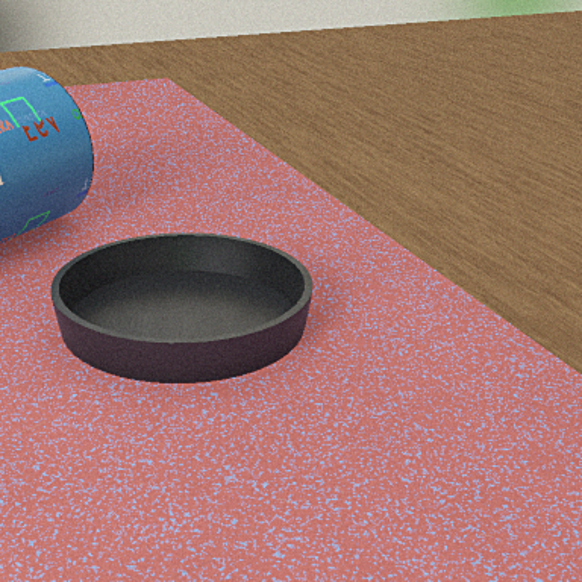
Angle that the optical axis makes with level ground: 25°
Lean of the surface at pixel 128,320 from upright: 90°
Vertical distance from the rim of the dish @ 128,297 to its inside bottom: 1.6 cm
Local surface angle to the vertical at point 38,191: 10°
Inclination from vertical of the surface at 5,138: 32°
